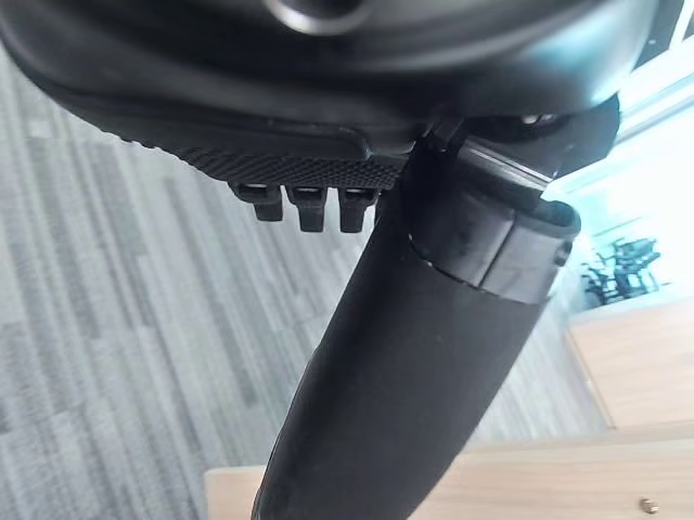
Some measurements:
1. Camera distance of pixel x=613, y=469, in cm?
19.7 cm.
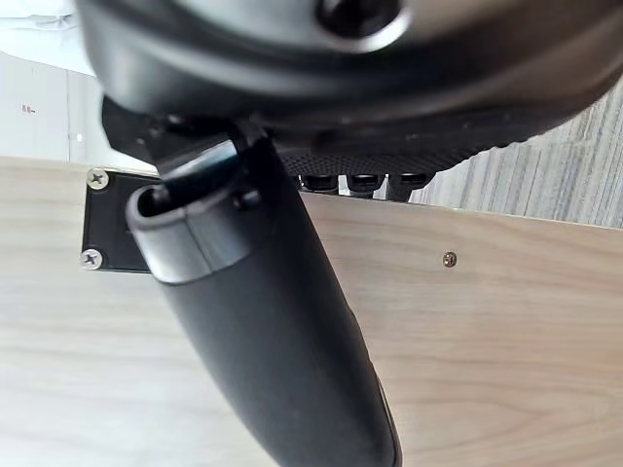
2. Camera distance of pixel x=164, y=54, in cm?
4.2 cm.
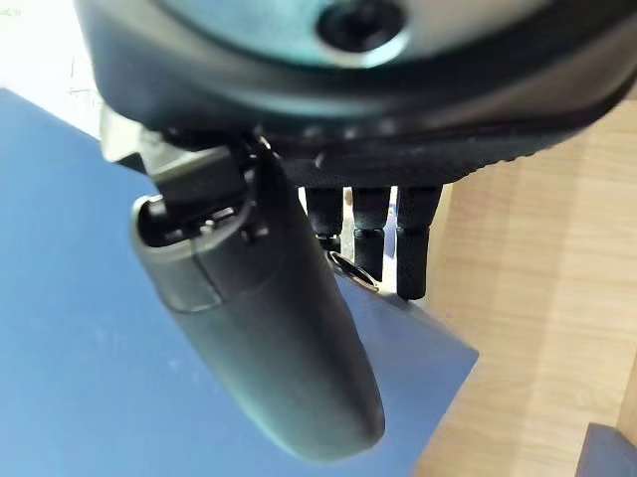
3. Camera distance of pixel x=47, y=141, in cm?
9.7 cm.
